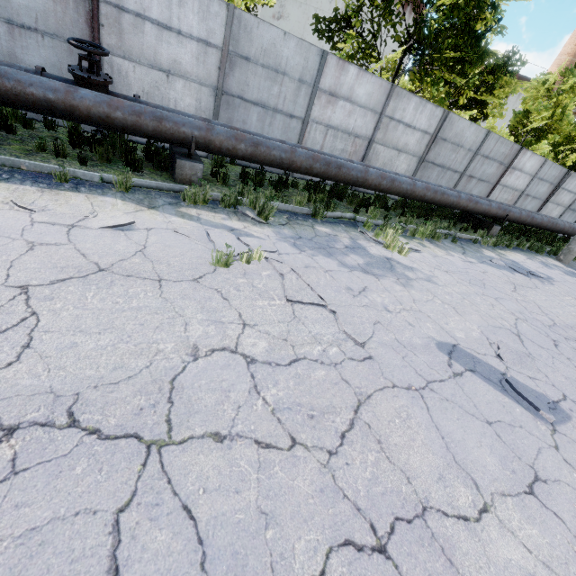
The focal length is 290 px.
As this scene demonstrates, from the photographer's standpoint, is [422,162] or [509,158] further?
[509,158]

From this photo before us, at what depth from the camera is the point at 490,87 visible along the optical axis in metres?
14.3

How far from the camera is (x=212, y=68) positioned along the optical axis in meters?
7.82

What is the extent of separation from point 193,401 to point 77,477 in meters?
0.77

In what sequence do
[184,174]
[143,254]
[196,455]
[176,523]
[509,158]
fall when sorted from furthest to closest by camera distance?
[509,158], [184,174], [143,254], [196,455], [176,523]

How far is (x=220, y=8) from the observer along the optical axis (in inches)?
282

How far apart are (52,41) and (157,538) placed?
963cm

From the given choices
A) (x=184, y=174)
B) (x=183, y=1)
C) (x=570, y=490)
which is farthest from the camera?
(x=183, y=1)

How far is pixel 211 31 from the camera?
289 inches

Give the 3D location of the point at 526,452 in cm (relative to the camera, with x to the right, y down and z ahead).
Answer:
(231, 160, 280)

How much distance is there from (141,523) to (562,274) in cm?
1381

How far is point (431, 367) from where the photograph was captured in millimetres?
3482

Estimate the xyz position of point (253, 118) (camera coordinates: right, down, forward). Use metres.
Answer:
(-1.07, -5.26, 8.93)

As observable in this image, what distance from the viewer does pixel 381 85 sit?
32.3 ft

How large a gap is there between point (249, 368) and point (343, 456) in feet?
3.47

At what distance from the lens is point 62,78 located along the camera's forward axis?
554 centimetres

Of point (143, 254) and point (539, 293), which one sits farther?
point (539, 293)

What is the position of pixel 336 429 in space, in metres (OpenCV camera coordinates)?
(0.40, 1.18, 2.40)

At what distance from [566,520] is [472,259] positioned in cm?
727

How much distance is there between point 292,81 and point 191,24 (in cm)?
302

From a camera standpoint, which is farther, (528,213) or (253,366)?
(528,213)

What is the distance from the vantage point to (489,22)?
10.2 m

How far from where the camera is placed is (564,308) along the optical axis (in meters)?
7.01
